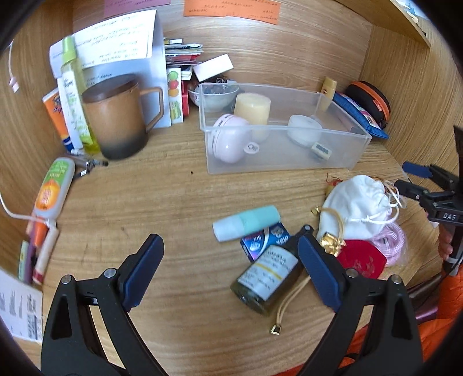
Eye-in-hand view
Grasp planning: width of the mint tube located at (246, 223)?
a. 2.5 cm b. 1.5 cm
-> a
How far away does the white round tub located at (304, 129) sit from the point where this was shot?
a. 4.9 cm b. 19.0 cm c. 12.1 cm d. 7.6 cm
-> b
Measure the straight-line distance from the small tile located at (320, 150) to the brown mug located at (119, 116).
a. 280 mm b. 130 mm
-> a
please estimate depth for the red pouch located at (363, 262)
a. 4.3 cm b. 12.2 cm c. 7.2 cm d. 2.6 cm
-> b
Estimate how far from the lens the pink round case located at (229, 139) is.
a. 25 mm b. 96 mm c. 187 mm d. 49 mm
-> c
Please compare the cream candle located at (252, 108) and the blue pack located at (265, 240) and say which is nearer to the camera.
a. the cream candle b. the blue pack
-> b
